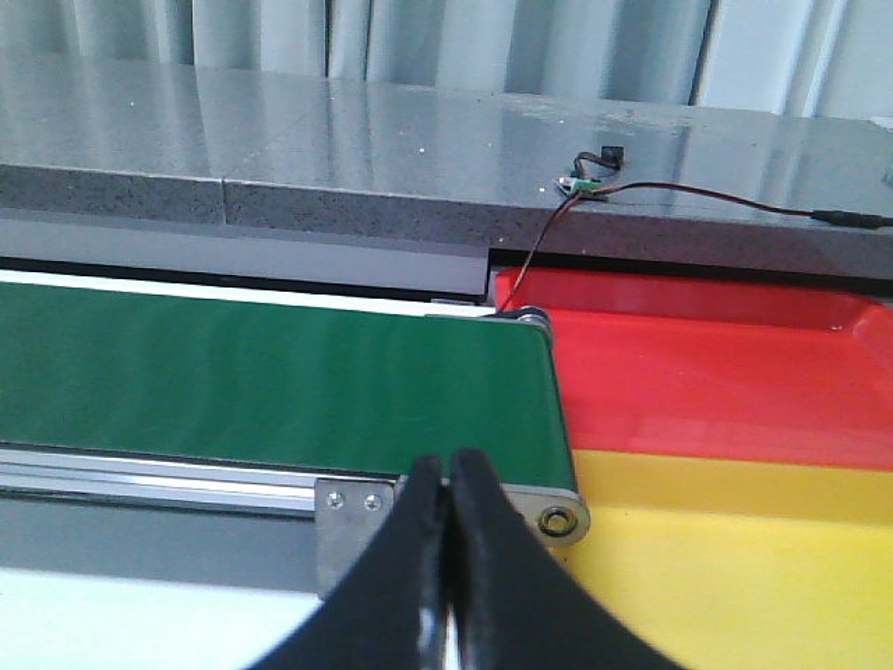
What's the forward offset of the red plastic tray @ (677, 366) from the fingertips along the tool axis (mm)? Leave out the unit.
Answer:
384
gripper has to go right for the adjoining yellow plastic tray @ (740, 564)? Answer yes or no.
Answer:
yes
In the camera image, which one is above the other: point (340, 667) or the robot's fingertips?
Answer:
the robot's fingertips
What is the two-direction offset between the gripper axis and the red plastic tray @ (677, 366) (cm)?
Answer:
right 17.4 and down 14.8
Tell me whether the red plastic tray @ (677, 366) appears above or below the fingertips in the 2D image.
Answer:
above
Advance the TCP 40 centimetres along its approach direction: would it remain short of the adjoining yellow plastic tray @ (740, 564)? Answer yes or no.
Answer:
no
